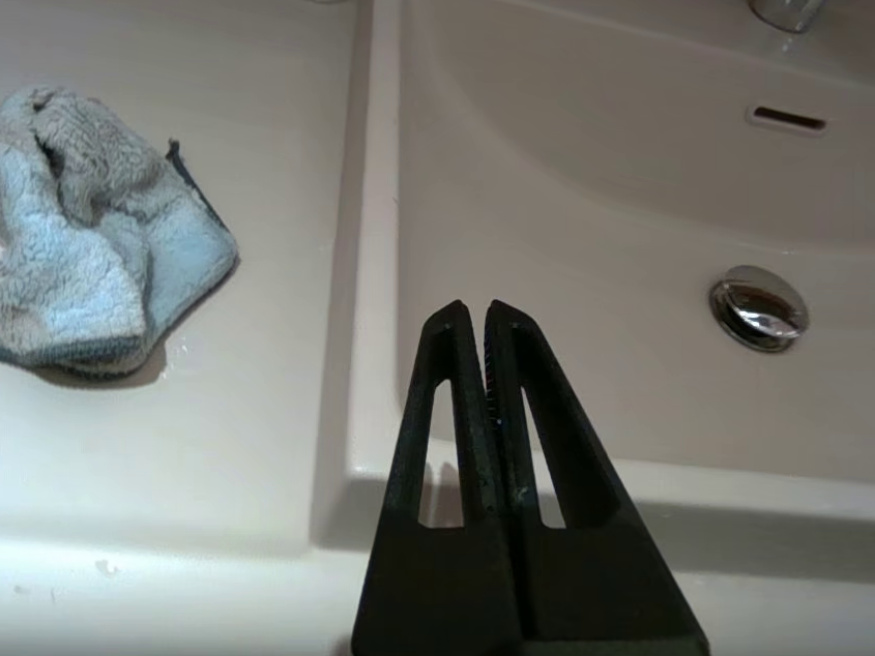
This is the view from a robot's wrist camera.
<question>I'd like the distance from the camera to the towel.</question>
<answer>roughly 24.0 centimetres</answer>
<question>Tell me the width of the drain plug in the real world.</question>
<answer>roughly 6.3 centimetres</answer>
